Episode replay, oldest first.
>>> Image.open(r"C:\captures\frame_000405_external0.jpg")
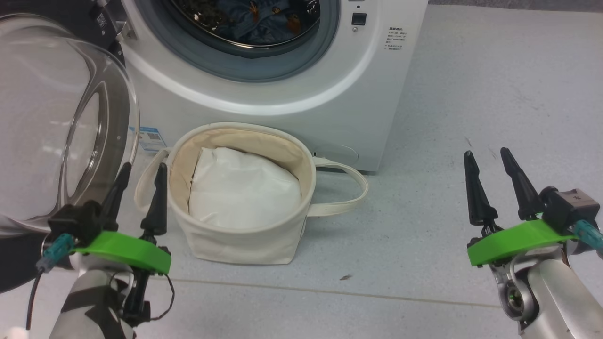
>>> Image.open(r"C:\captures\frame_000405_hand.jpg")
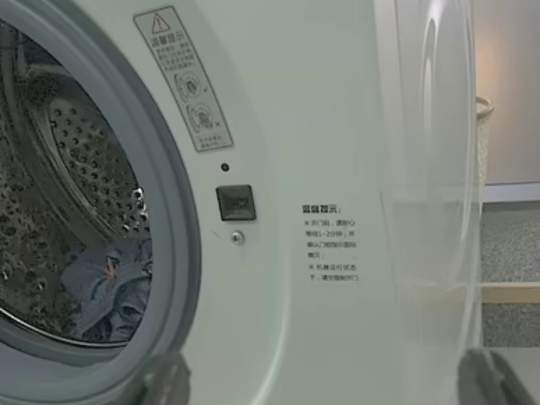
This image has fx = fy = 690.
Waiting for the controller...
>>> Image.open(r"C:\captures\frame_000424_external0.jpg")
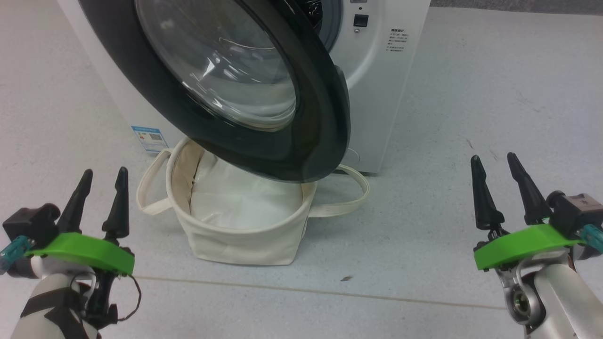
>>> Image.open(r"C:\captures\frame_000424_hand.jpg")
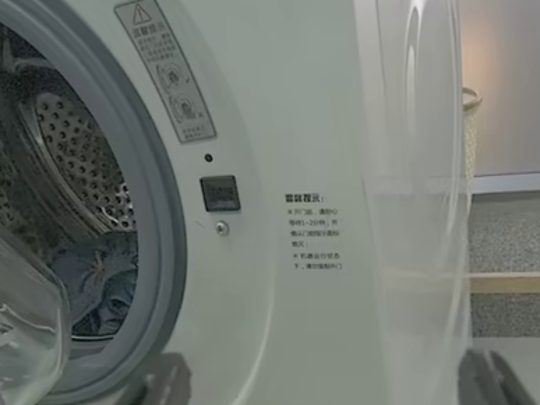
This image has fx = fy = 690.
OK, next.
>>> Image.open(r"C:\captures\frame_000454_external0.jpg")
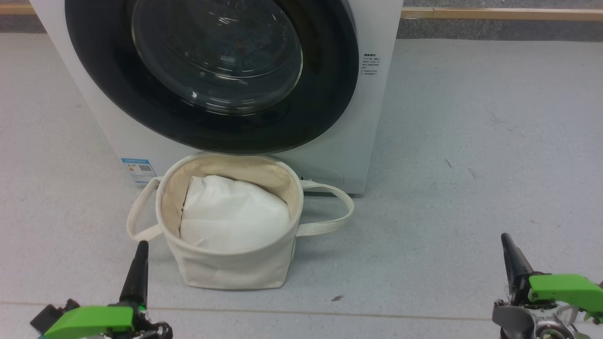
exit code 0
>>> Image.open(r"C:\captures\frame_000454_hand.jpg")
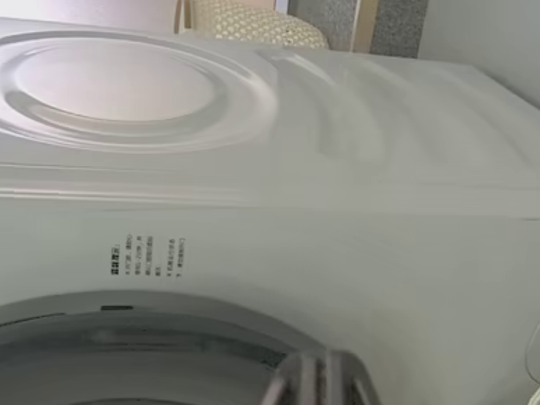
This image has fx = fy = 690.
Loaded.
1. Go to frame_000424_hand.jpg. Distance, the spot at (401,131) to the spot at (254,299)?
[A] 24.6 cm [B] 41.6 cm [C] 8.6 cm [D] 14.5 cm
D
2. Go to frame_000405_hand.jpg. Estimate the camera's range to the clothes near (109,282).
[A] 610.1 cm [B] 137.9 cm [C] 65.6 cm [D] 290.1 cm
C
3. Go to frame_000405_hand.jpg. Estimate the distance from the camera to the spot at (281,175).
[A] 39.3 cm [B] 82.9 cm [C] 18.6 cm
A
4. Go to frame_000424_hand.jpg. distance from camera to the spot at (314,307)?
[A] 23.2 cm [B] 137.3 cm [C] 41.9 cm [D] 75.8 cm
C
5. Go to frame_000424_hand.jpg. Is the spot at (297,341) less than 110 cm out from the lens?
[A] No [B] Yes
B
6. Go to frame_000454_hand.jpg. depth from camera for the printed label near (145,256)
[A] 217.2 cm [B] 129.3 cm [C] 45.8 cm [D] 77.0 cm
C
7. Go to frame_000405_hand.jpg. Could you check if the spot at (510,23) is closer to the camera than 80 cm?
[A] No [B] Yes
A
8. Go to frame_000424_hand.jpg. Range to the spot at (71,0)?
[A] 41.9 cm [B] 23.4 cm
A
